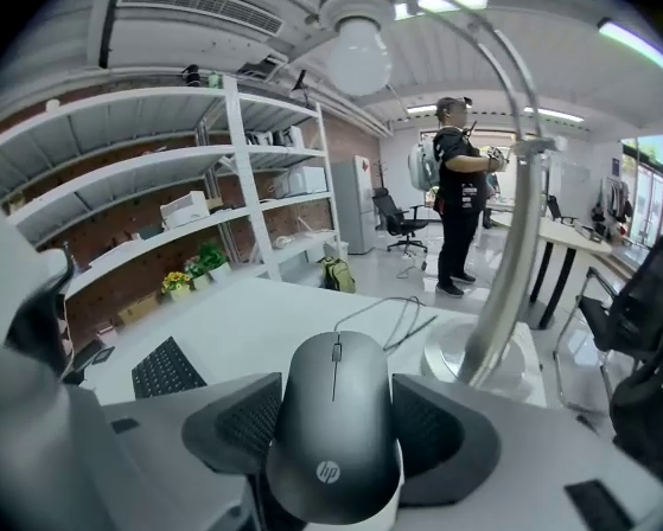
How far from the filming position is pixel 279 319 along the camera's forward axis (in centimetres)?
36.7

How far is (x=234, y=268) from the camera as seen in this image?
1.36 meters

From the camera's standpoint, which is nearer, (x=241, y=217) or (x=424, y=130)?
(x=241, y=217)

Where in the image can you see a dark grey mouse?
(335, 437)

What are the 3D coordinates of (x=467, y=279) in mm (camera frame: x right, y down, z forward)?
(1499, 123, 1681)

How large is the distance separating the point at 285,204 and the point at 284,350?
1302 mm

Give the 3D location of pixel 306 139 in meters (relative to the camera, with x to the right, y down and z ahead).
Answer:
(-0.379, -1.871, 2.408)

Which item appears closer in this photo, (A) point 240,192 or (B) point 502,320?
(B) point 502,320

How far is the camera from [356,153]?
3.50 metres

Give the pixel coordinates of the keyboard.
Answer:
(165, 366)

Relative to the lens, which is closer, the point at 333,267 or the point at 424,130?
the point at 333,267

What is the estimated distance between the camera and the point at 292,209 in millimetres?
2258

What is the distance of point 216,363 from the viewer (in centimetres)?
26.8

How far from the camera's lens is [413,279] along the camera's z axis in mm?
1963

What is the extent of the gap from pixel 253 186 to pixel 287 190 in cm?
56.5

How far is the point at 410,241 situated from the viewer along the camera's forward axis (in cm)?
271.3

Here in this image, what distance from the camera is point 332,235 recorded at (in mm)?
1938

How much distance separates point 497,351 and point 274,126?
7.463 ft

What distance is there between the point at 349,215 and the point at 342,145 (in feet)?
5.07
